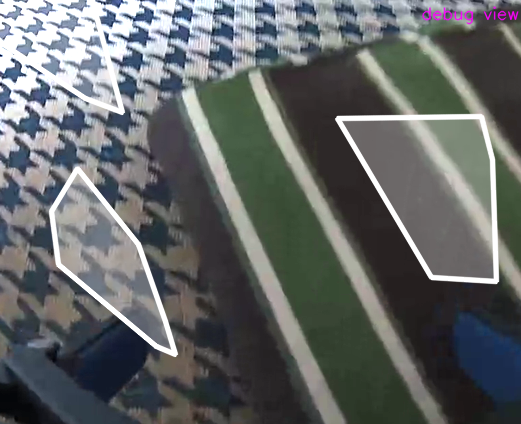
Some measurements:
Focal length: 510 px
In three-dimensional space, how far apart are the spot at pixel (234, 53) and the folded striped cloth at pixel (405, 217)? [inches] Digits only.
5.6
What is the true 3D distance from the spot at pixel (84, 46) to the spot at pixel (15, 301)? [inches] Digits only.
6.2
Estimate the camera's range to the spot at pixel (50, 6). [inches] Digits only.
11.9
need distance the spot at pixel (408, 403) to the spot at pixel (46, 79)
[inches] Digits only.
9.4
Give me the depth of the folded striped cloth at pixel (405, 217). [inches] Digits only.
6.9
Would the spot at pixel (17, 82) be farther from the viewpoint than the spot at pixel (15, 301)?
Yes.
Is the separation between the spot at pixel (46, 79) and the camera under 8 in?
No.
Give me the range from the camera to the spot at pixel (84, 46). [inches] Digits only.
10.7
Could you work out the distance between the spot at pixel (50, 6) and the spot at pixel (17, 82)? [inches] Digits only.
3.2
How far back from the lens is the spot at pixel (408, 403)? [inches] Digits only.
5.7
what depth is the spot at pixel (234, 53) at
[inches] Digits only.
10.5
